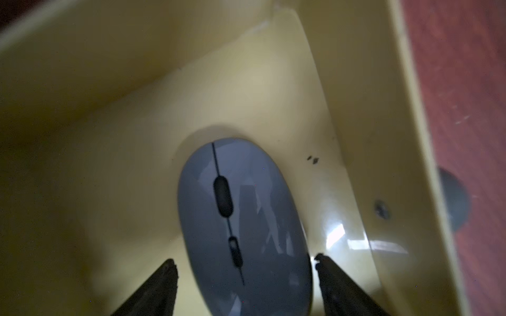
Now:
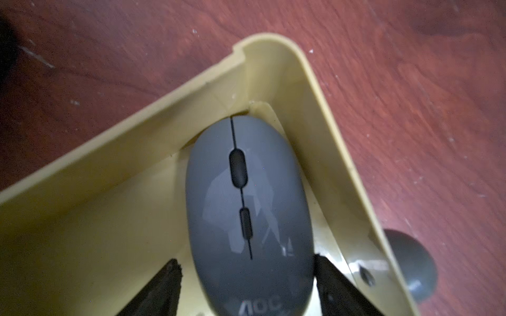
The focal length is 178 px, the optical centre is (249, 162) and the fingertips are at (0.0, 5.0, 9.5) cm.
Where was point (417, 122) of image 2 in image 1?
[478, 47]
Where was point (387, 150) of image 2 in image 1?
[430, 80]
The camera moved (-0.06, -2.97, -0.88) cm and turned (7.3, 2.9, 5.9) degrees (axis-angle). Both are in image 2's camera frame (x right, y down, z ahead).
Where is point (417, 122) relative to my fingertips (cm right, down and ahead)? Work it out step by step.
In image 1: (478, 47)
Lens distortion: small
With the camera's turn undone = (478, 47) rotated by (-7.3, -2.9, -5.9) degrees = (430, 63)
Shift in y = 63 - 122 = -59 px
Pixels from centre = 63 - 162 = -99 px
Depth = (focal length × move down - pixels from centre × move ahead) / shift = (178 × (-2.97) - (-99) × (-0.88)) / (-59) = (-528.66 - 87.12) / (-59) = -615.78 / (-59) = 10.4 cm
Right of the camera ≈ 9.9 cm
Down from the camera ≈ -2.2 cm
Offset = (right, down, depth) - fingertips = (9.9, -2.2, 10.4) - (0.0, 5.0, 9.5) = (9.9, -7.2, 0.9) cm
Would closing now pinch that exact spot? no
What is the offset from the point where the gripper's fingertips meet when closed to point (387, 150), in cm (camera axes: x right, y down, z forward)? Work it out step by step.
In image 1: (430, 80)
Lens distortion: small
With the camera's turn undone = (430, 80) rotated by (-7.3, -2.9, -5.9) degrees = (397, 93)
Shift in y = 93 - 150 = -57 px
Pixels from centre = 93 - 162 = -69 px
Depth = (focal length × move down - pixels from centre × move ahead) / shift = (178 × (-2.97) - (-69) × (-0.88)) / (-57) = (-528.66 - 60.72) / (-57) = -589.38 / (-57) = 10.3 cm
Right of the camera = (x - centre x) × depth / focal length = (387 - 249) × 10.3 / 178 = 8.0 cm
Down from the camera = (y - centre y) × depth / focal length = (150 - 162) × 10.3 / 178 = -0.7 cm
Offset = (right, down, depth) - fingertips = (8.0, -0.7, 10.3) - (0.0, 5.0, 9.5) = (8.0, -5.7, 0.8) cm
Would closing now pinch that exact spot? no
